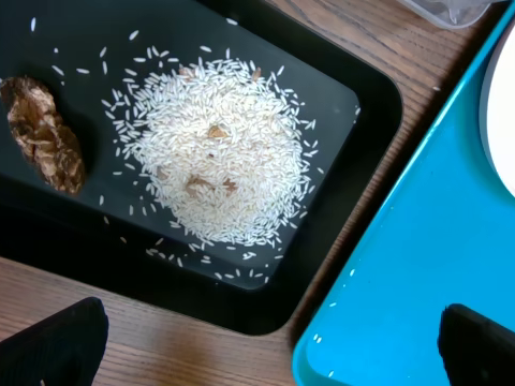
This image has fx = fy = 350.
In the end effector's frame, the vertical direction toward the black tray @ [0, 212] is down.
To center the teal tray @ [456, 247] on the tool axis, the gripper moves 14.9 cm right and 9.2 cm down.
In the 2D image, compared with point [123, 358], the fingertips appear higher.
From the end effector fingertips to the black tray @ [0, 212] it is 21.2 cm.
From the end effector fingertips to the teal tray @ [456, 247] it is 24.1 cm.
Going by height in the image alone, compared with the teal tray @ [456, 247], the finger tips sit lower.
